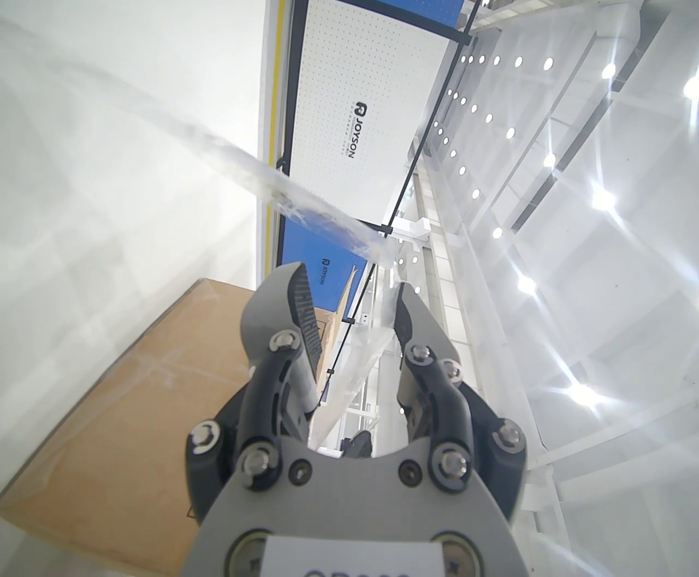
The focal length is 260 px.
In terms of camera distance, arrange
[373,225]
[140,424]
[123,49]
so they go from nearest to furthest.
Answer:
[123,49] → [140,424] → [373,225]

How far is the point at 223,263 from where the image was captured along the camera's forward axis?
0.345 metres

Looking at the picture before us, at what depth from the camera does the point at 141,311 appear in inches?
8.42

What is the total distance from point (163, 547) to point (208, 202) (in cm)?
27.8

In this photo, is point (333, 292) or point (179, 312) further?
point (333, 292)

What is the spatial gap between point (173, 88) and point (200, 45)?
1.81 inches

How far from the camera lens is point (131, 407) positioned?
0.579 ft

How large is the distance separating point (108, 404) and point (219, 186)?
0.225m

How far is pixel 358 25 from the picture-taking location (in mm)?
1604

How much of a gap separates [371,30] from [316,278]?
221.4 centimetres

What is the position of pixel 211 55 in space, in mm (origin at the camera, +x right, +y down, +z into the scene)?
(-122, -195, 205)

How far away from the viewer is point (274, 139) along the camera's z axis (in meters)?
2.075

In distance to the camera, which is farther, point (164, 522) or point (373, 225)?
point (373, 225)

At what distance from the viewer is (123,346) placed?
0.660ft

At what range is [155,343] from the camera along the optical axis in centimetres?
21.4

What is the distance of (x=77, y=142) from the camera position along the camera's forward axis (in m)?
0.127

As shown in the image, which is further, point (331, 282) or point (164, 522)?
point (331, 282)

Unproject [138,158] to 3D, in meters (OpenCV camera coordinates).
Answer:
(-0.150, -0.089, 0.170)

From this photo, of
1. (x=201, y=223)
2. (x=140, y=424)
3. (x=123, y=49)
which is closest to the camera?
(x=123, y=49)

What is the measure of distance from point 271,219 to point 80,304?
259.0cm

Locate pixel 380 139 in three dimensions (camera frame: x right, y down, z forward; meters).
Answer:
(0.192, -1.178, 2.044)

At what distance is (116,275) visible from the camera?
0.179 meters

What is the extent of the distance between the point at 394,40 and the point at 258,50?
1.972 meters
